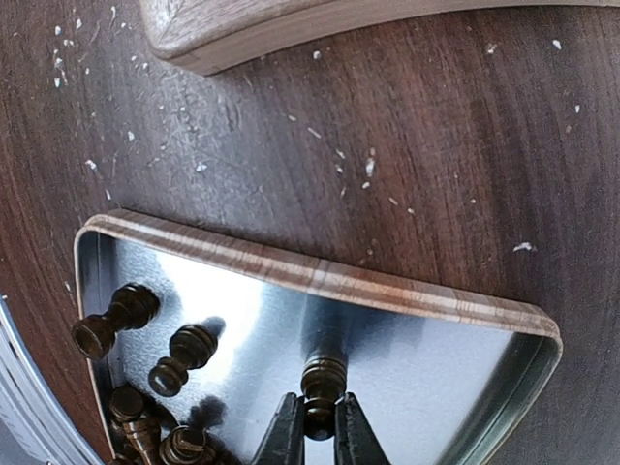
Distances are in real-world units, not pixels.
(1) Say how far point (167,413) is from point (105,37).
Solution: 6.1 inches.
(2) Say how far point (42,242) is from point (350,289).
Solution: 5.2 inches.
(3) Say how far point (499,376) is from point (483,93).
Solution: 3.8 inches.
